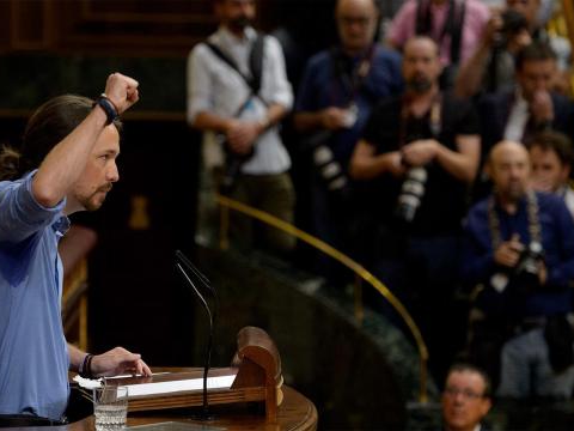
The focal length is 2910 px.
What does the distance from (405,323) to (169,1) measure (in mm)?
5489

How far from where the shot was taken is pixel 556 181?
1447 cm

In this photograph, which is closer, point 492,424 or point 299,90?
point 492,424

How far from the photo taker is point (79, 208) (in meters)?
6.99

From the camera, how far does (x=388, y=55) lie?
1590 cm

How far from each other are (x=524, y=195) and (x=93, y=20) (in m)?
6.89

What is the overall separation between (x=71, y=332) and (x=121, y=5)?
25.5ft

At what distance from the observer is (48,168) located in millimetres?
6421

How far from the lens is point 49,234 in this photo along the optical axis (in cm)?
697

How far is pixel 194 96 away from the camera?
16183 mm

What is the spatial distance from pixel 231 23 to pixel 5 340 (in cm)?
940

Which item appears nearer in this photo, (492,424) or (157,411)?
(157,411)

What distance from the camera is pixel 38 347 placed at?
6881mm

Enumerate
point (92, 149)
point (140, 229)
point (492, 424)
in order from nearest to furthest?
point (92, 149) < point (492, 424) < point (140, 229)

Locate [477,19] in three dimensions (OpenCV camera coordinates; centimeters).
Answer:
(108, -110, 1645)

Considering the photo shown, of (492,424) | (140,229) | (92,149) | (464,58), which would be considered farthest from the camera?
(140,229)

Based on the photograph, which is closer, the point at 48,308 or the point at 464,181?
the point at 48,308

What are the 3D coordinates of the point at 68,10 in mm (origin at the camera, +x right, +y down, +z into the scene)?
(-1504, -1413, 20049)

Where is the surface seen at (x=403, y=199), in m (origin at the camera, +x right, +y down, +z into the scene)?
(0.57, -0.08, 14.35)

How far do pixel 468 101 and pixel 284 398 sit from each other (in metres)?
7.37

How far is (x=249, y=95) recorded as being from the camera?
16.2 m

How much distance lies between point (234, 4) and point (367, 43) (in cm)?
79

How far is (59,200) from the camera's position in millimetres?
6425
